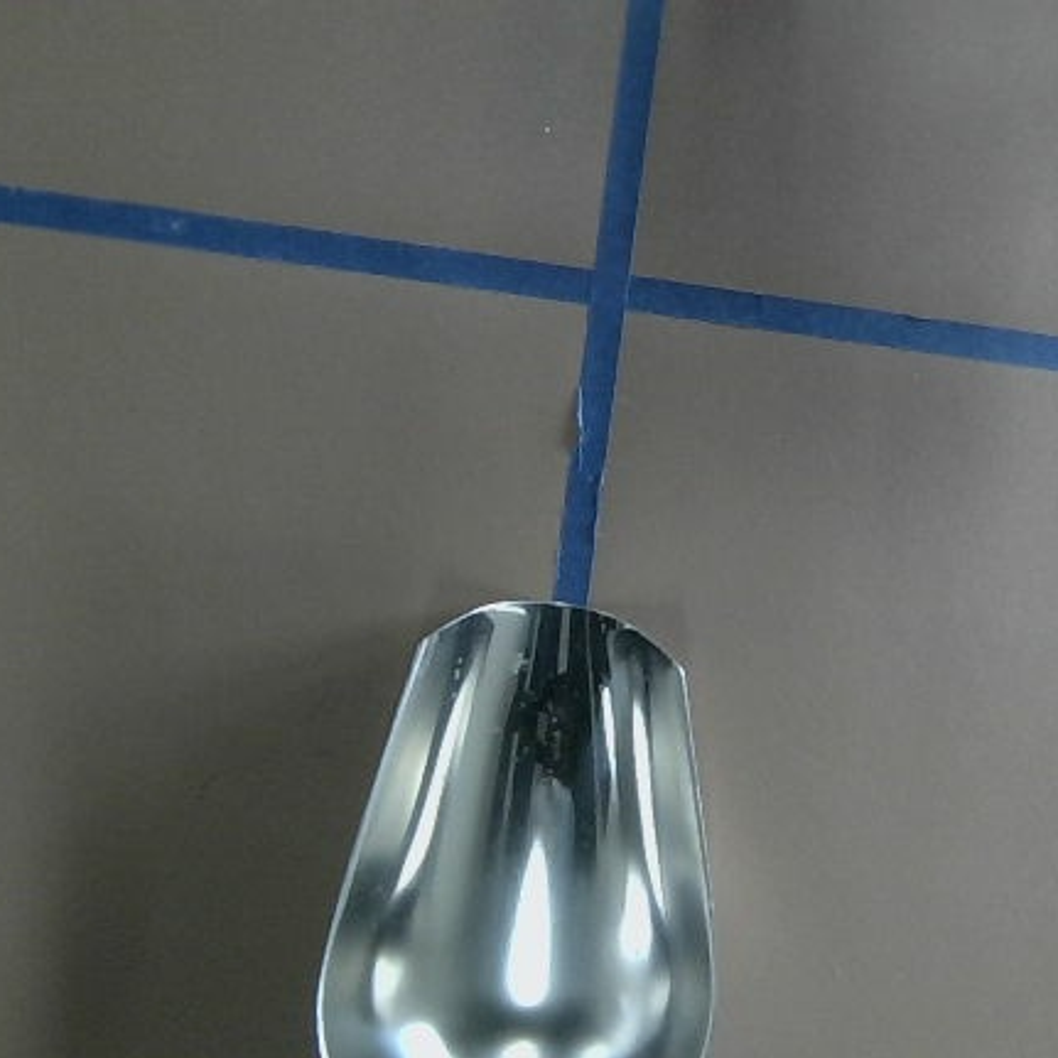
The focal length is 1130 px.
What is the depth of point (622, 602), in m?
0.322
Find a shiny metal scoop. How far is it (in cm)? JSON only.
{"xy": [514, 1007], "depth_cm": 29.3}
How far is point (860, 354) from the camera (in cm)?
32.7
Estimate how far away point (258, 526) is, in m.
0.313
